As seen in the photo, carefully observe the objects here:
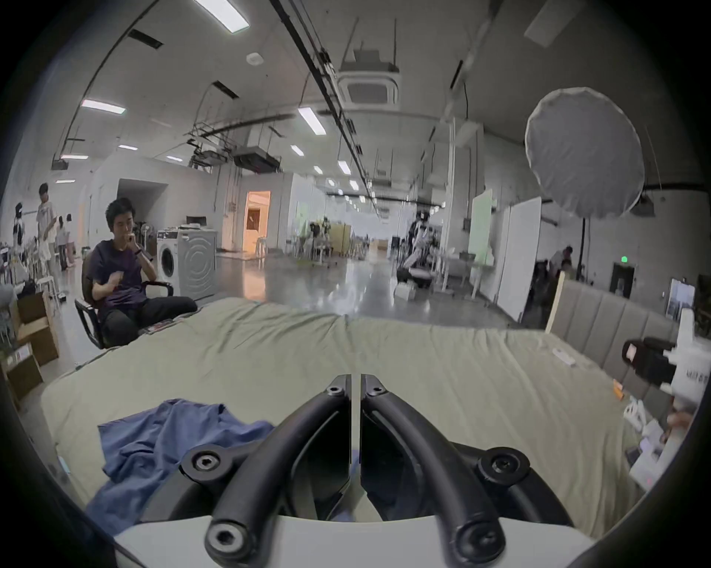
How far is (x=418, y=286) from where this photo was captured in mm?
4007

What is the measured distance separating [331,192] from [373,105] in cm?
490.9

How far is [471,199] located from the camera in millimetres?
5159

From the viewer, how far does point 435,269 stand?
15.479ft

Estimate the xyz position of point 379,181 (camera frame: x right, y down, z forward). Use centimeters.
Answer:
(90.6, -393.8, 734.8)

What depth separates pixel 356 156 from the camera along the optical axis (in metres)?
6.708

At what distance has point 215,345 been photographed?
59.6 centimetres

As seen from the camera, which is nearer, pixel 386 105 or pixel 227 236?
pixel 386 105

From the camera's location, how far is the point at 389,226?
725.7cm

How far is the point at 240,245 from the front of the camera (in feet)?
22.132

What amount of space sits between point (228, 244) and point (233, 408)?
25.209 feet

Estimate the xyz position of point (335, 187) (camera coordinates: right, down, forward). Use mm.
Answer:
(-776, -3754, 7572)

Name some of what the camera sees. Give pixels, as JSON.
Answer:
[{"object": "shirt", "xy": [164, 434]}, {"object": "chair", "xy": [87, 314]}]

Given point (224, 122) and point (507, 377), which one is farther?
point (224, 122)

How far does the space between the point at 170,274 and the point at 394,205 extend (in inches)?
272.64

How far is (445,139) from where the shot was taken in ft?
17.316

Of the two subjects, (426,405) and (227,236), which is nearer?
(426,405)

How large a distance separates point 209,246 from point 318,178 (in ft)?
21.562
